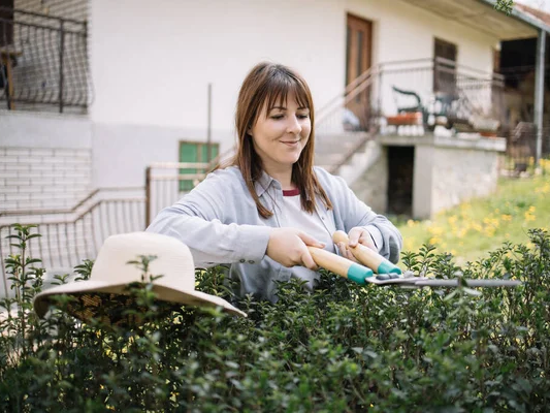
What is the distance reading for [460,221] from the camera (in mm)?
10209

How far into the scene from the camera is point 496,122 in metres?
12.4

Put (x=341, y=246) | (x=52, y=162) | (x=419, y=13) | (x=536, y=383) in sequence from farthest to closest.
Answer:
(x=419, y=13), (x=52, y=162), (x=341, y=246), (x=536, y=383)

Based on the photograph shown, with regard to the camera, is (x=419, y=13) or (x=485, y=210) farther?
(x=419, y=13)

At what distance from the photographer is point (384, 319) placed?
6.60 ft

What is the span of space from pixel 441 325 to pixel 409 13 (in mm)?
13595

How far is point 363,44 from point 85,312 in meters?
12.8

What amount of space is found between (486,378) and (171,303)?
0.99 meters

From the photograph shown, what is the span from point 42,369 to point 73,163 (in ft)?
23.3

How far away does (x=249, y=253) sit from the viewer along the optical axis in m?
2.15

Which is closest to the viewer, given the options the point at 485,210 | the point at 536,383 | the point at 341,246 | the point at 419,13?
the point at 536,383

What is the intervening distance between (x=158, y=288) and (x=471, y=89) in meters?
12.3

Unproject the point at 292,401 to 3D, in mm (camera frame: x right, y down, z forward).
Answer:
(42, 463, 1416)

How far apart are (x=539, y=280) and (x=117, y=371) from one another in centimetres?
170

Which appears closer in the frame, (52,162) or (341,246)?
(341,246)

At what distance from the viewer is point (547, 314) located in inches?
89.8

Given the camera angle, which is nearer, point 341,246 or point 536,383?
point 536,383

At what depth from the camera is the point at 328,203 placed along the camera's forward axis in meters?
2.69

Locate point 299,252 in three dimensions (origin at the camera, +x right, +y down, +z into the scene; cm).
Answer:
(9, 16, 208)

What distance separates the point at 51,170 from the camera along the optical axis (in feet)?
26.6

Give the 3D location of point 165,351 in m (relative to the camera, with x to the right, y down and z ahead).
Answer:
(-0.34, 0.45, 1.86)

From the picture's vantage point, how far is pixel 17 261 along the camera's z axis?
222 cm

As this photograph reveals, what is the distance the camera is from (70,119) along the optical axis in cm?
815
